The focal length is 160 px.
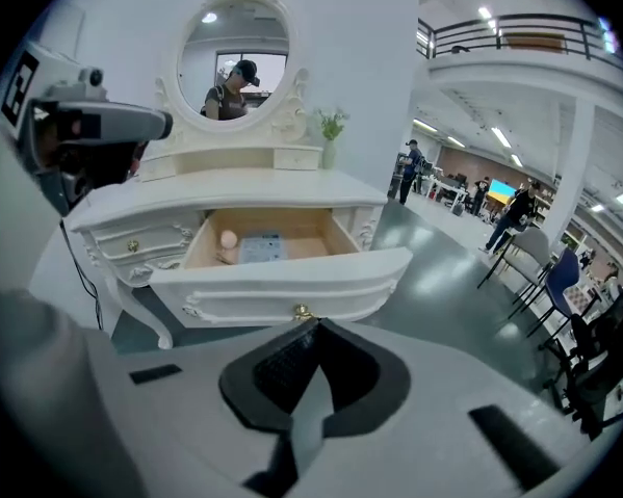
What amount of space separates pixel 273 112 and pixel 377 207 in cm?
55.4

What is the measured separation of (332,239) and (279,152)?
390 mm

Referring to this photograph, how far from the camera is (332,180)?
482mm

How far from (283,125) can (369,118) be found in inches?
17.06

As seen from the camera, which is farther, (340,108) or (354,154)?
(354,154)

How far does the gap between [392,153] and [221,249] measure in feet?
3.24

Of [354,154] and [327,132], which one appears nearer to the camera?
[327,132]

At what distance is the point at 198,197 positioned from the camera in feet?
0.95

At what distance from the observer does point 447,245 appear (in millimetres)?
1758

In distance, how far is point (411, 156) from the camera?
2902mm

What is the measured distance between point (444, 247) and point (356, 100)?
6.801 ft

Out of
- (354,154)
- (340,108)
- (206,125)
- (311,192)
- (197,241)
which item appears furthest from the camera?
(354,154)

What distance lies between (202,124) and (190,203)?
1.533 ft

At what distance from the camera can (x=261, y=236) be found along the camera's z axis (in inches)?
16.73

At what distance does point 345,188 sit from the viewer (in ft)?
1.36

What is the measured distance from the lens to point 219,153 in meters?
0.47

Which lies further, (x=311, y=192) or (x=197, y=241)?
(x=311, y=192)

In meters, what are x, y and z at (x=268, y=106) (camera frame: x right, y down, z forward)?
(-0.177, -0.563, 0.477)

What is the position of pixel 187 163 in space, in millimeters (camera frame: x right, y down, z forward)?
(-483, -323, 469)

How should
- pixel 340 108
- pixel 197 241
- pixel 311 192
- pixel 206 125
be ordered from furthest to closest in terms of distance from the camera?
pixel 340 108 > pixel 206 125 > pixel 311 192 > pixel 197 241

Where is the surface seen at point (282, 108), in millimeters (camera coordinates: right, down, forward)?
(-124, -563, 493)

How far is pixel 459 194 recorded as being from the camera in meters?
3.54

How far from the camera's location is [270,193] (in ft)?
1.06
